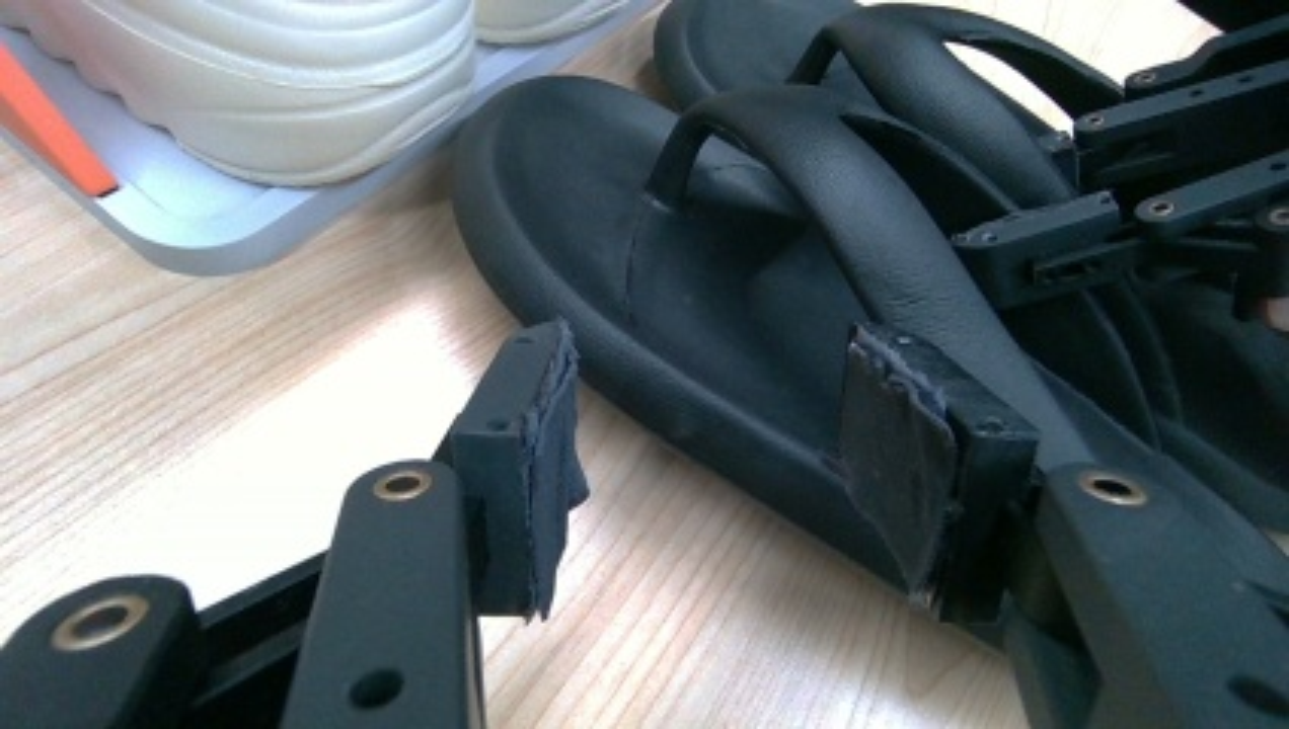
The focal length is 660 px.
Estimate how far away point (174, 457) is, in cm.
15.0
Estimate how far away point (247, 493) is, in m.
0.150
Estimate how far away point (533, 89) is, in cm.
20.3
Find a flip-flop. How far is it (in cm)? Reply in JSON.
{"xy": [709, 253], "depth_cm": 19.9}
